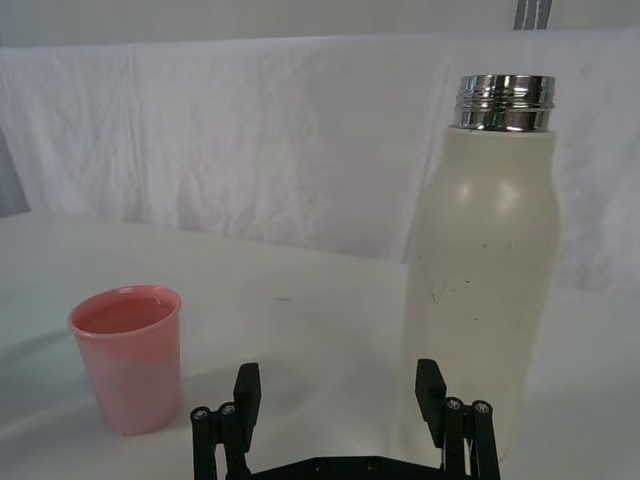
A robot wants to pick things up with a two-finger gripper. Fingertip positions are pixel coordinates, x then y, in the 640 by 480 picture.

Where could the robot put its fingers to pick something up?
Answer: [[55, 364], [199, 330]]

